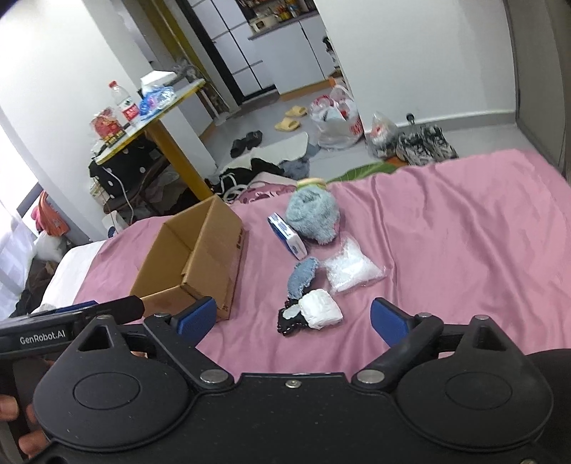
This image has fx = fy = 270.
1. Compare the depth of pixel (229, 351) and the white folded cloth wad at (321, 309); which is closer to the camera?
white folded cloth wad at (321, 309)
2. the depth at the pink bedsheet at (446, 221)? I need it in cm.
31.5
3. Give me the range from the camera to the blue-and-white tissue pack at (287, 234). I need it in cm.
37.3
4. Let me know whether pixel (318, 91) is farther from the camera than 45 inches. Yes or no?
yes
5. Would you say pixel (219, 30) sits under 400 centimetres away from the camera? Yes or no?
yes
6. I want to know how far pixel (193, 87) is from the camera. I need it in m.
0.788
